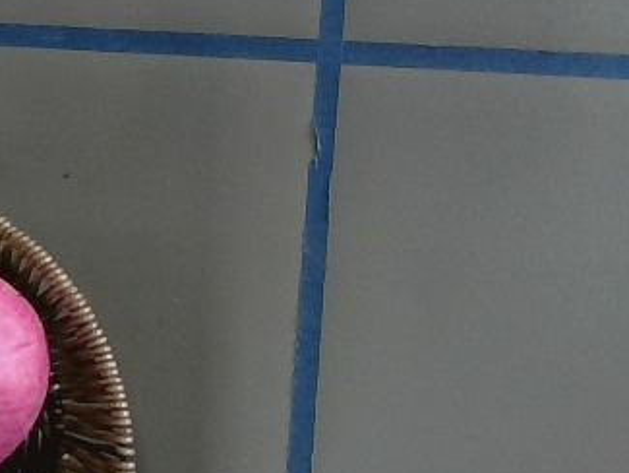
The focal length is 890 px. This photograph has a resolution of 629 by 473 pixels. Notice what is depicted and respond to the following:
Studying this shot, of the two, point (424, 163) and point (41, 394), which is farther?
point (424, 163)

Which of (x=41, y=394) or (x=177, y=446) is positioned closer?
(x=41, y=394)

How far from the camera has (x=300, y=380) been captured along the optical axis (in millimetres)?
383

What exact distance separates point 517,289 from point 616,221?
0.158ft

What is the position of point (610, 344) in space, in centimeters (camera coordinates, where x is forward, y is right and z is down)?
(38.4, 11.9, 4.3)

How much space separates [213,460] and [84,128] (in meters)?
0.15

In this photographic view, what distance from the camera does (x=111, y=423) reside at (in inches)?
13.36

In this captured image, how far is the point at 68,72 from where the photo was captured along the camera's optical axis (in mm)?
378

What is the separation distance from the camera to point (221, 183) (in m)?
0.38

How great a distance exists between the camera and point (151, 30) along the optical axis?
1.241 feet

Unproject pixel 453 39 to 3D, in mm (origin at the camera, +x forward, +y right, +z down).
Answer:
(380, 58, -82)

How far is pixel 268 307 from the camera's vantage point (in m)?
0.38

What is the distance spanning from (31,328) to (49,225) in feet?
0.22

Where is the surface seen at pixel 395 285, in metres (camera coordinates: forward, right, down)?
(0.383, 0.033, 0.020)

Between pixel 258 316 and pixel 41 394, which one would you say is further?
pixel 258 316

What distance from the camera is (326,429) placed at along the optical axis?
0.38 m

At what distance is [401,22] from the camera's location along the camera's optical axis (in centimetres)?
37.9

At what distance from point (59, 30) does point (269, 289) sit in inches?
5.73

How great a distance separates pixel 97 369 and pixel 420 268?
0.456ft

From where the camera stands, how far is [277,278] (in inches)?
15.02

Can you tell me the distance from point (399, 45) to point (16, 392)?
0.21m
